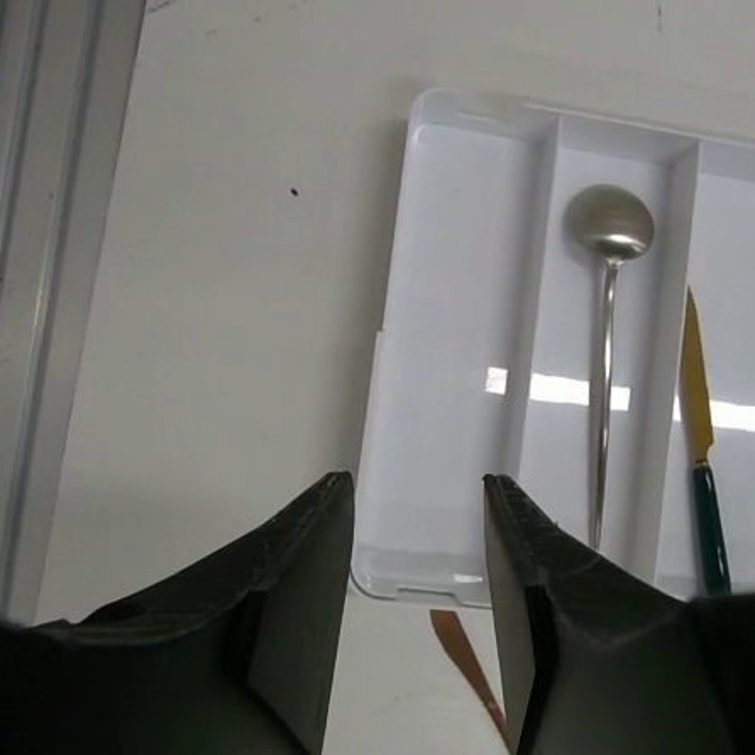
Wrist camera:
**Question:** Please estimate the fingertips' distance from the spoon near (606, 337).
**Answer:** 10.2 inches from the fingertips.

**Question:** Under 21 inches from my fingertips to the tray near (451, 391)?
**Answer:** yes

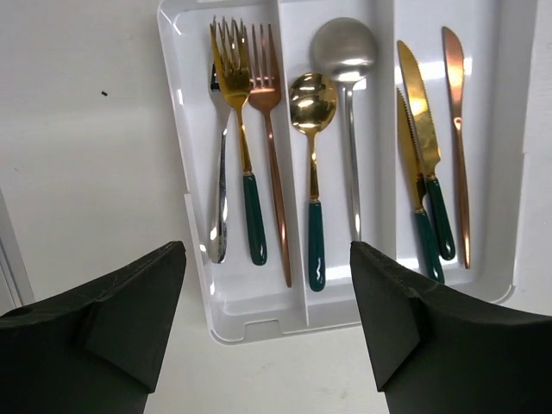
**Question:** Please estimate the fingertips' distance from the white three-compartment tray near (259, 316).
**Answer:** 7.1 inches from the fingertips.

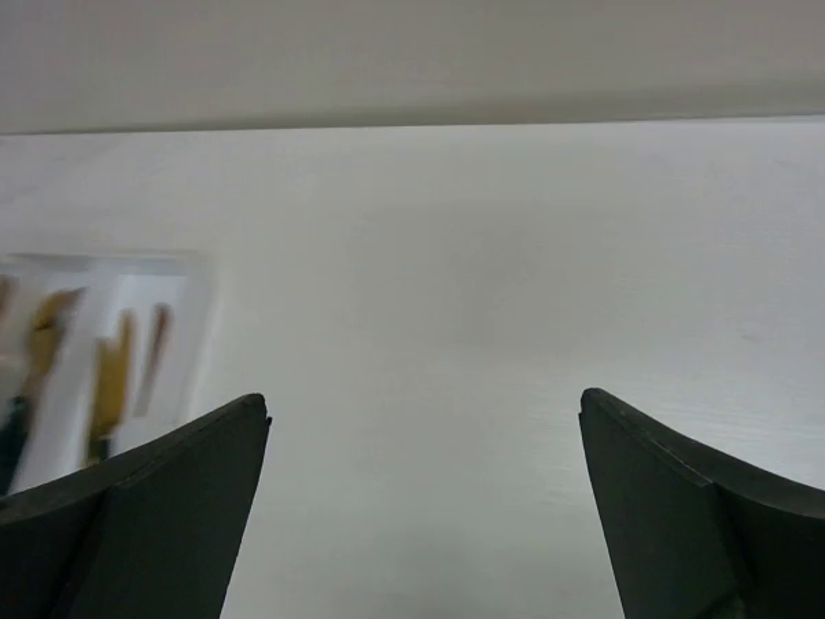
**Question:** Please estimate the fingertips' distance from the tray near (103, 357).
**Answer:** 16.8 inches from the fingertips.

